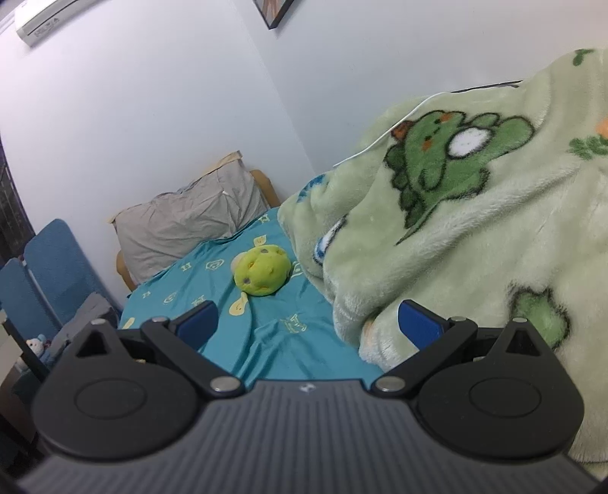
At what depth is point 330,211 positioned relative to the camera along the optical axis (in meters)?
0.368

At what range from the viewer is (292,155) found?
1.364 m

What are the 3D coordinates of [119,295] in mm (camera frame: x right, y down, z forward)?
(-981, 298, 1194)

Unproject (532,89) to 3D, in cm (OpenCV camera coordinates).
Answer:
(21.9, -14.5, 18.6)

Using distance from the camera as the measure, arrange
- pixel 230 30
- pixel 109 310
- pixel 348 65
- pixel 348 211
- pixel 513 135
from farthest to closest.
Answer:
pixel 230 30 → pixel 109 310 → pixel 348 65 → pixel 348 211 → pixel 513 135

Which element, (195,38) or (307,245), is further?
(195,38)

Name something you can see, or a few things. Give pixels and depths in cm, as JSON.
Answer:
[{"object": "sheet", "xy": [288, 342], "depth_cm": 45.0}]

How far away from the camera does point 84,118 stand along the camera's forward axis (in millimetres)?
954

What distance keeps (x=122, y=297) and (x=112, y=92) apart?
1029mm

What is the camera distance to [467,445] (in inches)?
1.34

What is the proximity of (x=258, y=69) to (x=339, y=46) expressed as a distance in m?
0.643

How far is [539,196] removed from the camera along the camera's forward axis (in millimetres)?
132

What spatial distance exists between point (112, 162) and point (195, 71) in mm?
583

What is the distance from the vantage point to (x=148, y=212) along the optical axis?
3.425ft

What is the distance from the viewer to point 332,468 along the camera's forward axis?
1.35 inches

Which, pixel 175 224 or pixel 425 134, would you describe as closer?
pixel 425 134

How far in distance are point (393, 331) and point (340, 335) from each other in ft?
0.434

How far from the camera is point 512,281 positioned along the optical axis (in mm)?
130
